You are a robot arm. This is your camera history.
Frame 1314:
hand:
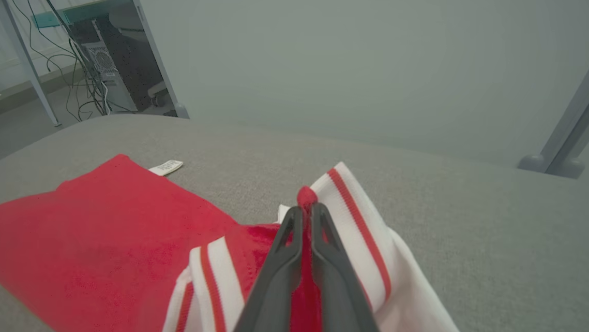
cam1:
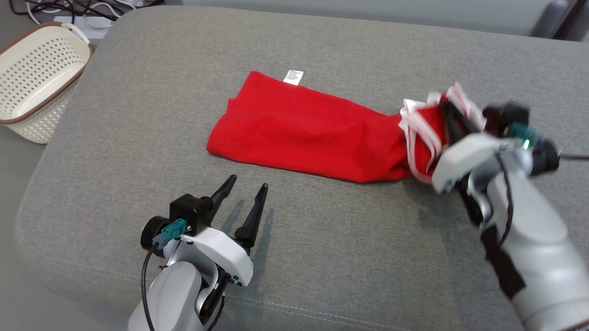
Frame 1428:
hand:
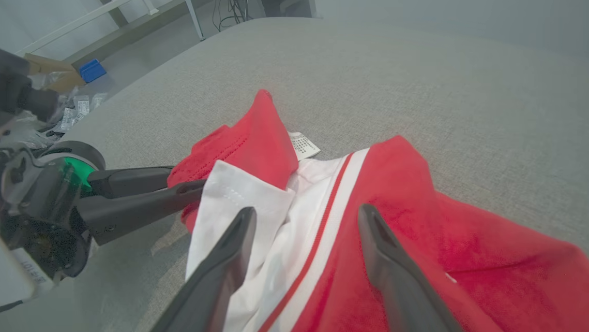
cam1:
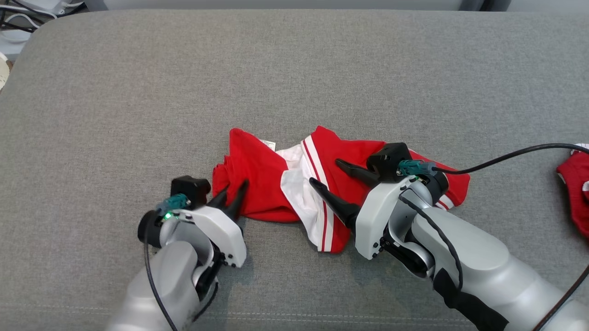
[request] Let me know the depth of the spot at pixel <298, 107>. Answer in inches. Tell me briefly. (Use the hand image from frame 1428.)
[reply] The camera is 10.1 inches from the spot at pixel <298, 107>.
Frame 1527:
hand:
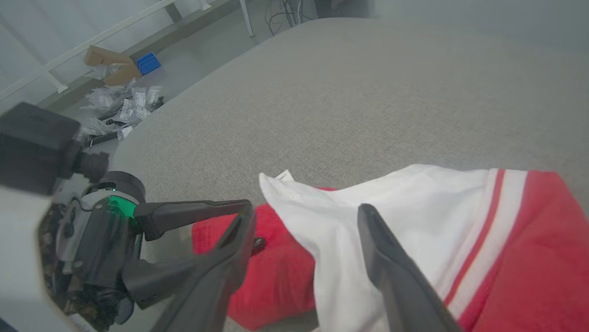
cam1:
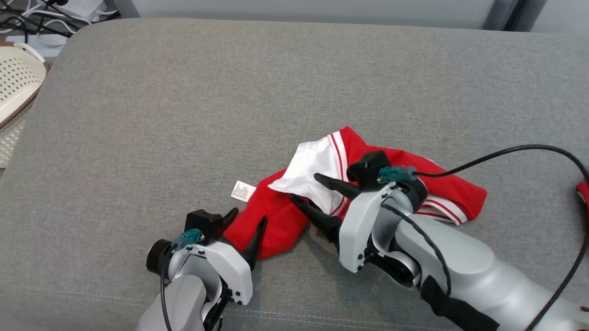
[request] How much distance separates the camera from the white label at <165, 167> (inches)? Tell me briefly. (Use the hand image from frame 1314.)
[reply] Looks like 12.5 inches.
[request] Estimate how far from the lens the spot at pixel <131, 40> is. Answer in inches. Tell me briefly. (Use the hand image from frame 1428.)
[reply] 54.9 inches from the camera.
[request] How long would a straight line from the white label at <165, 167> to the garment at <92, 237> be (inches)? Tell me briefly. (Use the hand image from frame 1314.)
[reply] That's roughly 4.7 inches.
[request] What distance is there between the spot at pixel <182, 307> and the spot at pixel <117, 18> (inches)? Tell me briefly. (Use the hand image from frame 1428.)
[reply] They're about 72.0 inches apart.
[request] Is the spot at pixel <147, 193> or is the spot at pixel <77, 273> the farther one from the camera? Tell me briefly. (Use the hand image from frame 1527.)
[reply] The spot at pixel <147, 193>, by depth.
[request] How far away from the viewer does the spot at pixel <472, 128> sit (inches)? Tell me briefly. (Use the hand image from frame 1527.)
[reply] About 8.0 inches from the camera.
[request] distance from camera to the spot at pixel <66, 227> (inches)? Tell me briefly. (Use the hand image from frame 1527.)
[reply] Its depth is about 5.5 inches.
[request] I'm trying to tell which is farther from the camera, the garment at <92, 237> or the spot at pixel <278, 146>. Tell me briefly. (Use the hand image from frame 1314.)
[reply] The spot at pixel <278, 146> lies farther out.
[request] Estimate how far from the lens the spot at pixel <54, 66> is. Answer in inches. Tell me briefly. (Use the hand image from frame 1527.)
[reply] 48.3 inches.
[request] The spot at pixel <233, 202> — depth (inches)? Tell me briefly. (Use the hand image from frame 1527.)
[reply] About 8.1 inches from the camera.
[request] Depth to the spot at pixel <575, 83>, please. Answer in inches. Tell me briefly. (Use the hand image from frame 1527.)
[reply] Maybe 8.3 inches.
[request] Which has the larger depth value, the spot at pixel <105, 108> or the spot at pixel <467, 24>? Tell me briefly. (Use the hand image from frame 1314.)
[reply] The spot at pixel <105, 108>, it's more distant.
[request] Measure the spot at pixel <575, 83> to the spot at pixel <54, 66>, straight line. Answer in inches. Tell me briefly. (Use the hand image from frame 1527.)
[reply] About 70.4 inches.
